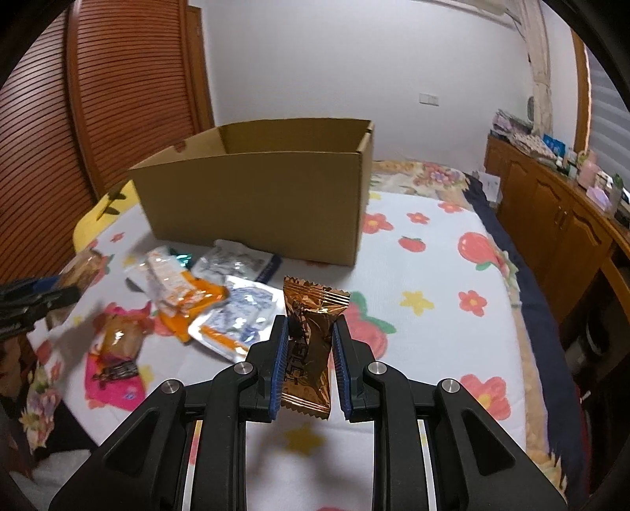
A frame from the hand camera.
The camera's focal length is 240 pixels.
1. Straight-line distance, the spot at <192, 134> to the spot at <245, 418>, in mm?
1403 mm
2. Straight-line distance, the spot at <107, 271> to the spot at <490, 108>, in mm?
2464 mm
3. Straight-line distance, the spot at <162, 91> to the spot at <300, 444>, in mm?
1326 mm
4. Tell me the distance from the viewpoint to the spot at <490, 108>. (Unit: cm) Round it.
130 cm
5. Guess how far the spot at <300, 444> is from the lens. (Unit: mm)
125 mm
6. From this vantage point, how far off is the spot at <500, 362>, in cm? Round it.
15 cm
